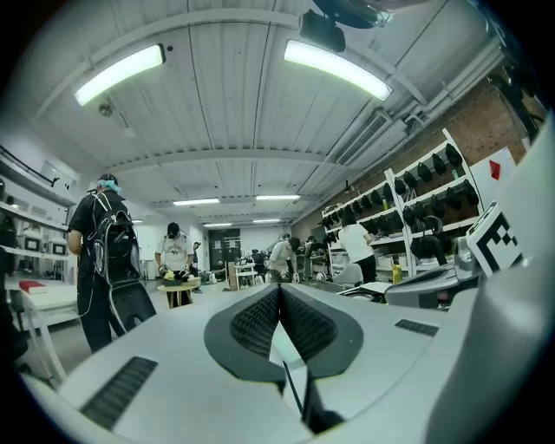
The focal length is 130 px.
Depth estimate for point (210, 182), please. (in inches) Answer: 124in
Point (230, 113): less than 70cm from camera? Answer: no
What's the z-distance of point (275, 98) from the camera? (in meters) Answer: 1.39m
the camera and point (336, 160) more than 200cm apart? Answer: yes
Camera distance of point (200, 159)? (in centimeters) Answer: 202cm
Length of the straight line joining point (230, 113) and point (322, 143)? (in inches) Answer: 69in
